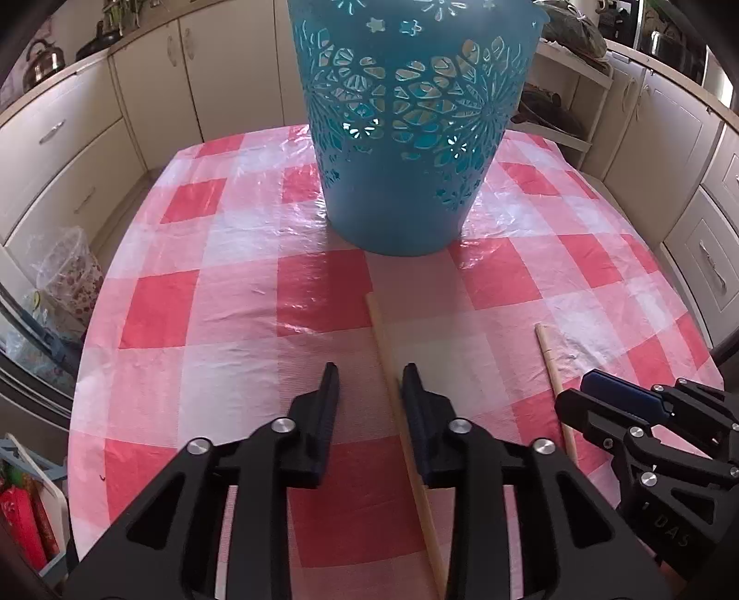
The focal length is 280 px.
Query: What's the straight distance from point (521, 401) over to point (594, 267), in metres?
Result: approx. 0.144 m
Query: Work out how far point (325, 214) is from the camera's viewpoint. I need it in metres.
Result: approx. 0.194 m
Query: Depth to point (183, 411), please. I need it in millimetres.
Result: approx. 110 mm
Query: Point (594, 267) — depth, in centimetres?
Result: approx. 17.6 cm
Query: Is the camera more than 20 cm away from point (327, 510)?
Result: no
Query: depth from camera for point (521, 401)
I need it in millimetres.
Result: approx. 121 mm
